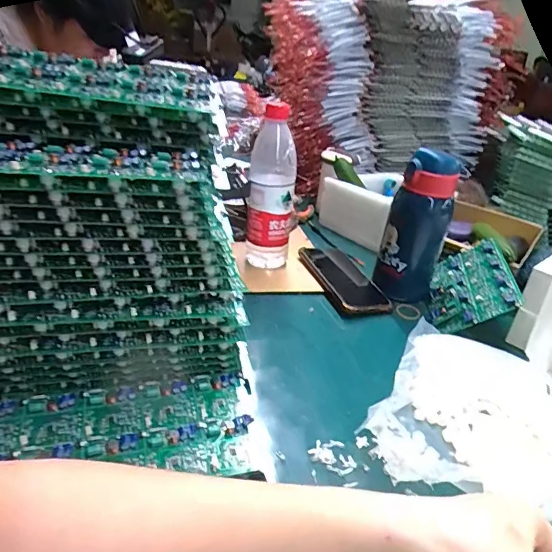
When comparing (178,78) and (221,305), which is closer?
(221,305)

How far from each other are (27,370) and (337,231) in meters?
0.613

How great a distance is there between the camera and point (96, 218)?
1.155 feet

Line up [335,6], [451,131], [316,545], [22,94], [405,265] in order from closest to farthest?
[316,545], [22,94], [405,265], [335,6], [451,131]

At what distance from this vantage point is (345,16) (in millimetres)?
857

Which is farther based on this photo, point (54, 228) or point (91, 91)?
point (91, 91)

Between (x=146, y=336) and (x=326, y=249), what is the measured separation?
1.284 ft

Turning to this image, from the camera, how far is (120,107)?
1.363 feet

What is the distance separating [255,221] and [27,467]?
463 millimetres

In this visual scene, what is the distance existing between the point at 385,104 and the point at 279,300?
55.0 centimetres

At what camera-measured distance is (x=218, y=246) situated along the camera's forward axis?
1.290 feet

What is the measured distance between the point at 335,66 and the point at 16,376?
2.641ft

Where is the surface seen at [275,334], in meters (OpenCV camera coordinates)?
(-0.001, 0.070, 0.545)

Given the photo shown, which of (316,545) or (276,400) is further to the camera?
(276,400)

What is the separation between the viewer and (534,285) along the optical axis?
0.544 m

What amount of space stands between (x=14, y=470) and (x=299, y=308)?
1.307ft

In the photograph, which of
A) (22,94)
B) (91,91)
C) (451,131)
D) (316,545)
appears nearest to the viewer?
(316,545)

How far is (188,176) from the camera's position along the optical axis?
1.207 ft

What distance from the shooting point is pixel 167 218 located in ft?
1.183

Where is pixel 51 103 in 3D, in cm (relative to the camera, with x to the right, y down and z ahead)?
(-19.9, -15.3, 40.3)

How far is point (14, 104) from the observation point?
400 millimetres

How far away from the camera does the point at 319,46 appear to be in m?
0.919

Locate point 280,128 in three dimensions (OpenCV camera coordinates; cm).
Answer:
(0.6, -19.7, 60.9)
